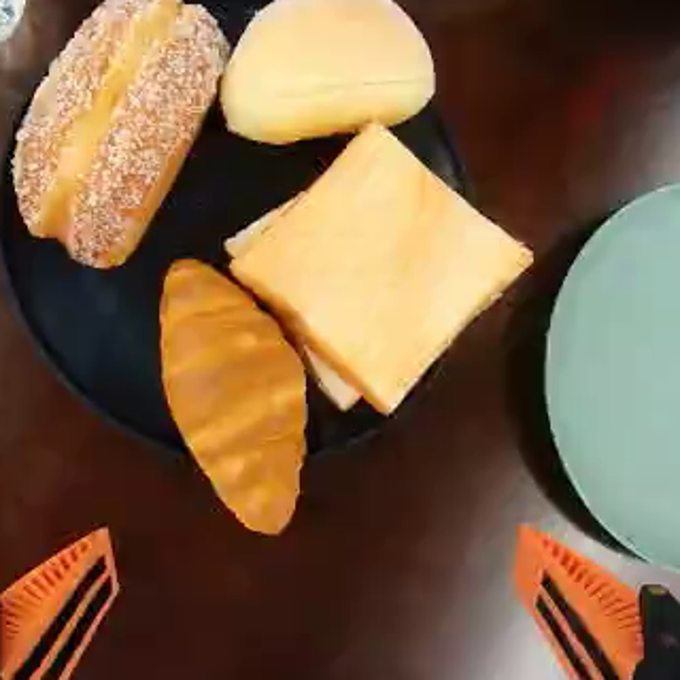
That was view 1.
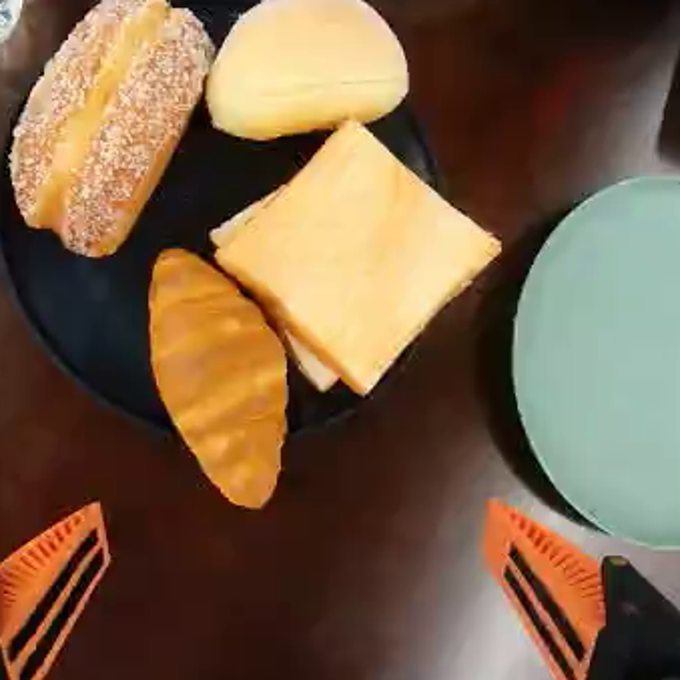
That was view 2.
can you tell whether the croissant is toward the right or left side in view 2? left
